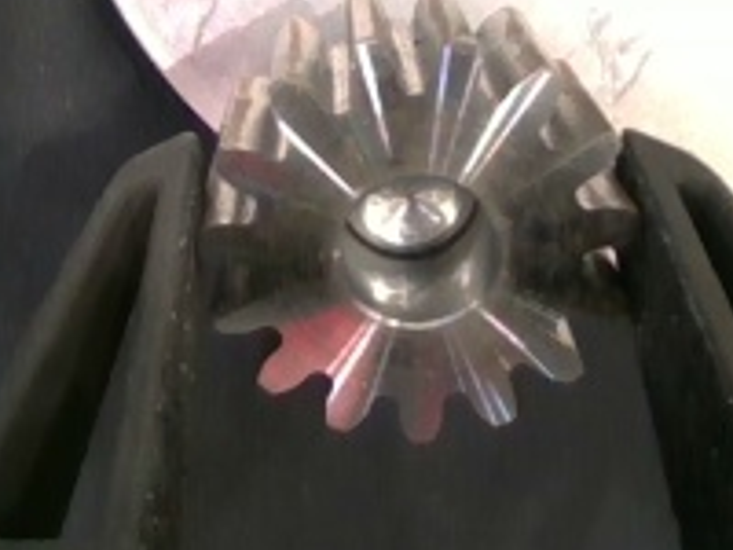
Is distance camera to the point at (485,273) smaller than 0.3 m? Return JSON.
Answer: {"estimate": true}
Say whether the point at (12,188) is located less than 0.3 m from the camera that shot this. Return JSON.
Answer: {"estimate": true}
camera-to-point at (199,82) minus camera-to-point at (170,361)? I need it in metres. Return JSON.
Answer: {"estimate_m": 0.056}
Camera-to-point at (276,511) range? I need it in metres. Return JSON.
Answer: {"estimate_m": 0.182}
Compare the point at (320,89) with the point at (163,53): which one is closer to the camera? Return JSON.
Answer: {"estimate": "point at (320,89)"}
